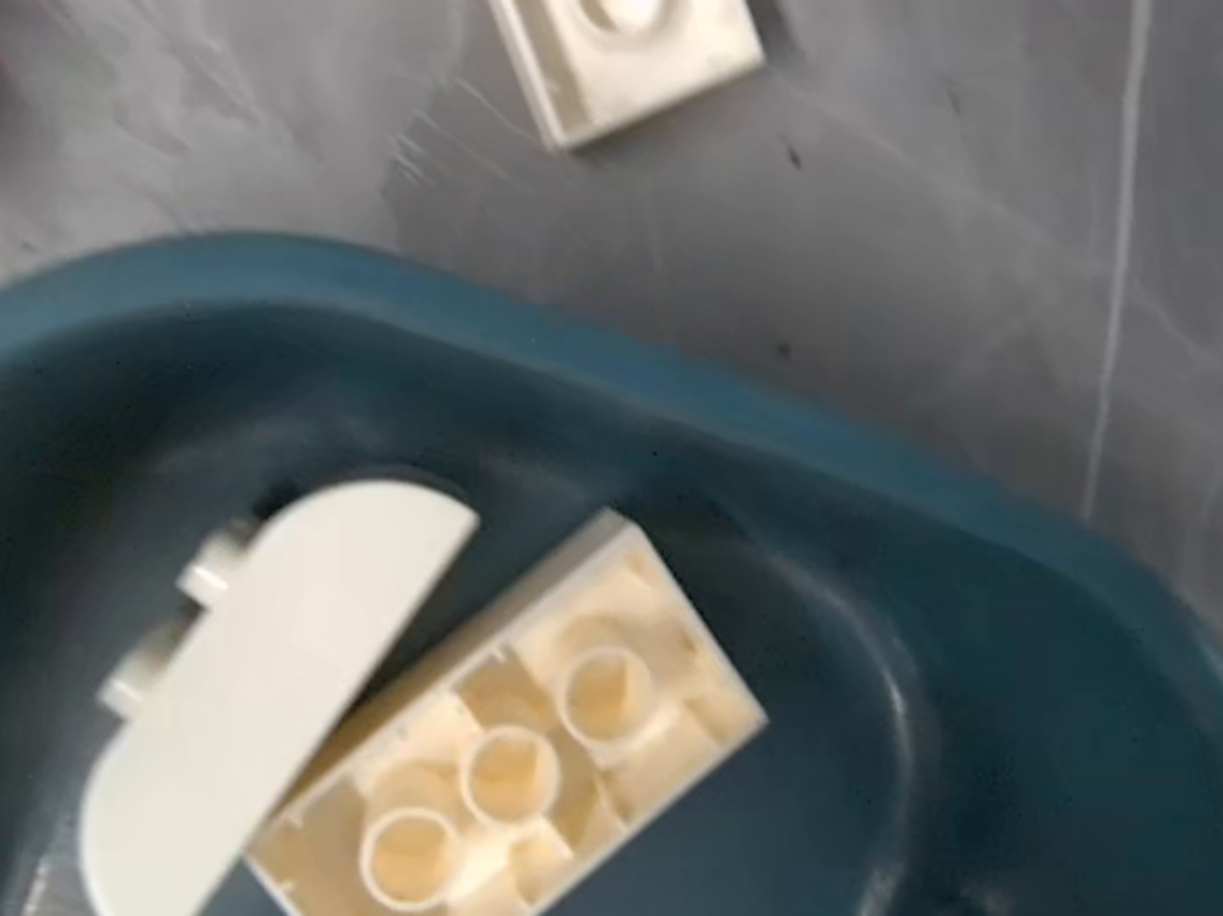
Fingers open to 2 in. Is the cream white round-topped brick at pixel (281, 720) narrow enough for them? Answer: yes
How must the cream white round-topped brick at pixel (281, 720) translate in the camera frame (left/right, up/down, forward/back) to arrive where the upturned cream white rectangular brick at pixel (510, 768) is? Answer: right by 1.0 in, down by 0.4 in, forward by 0.7 in
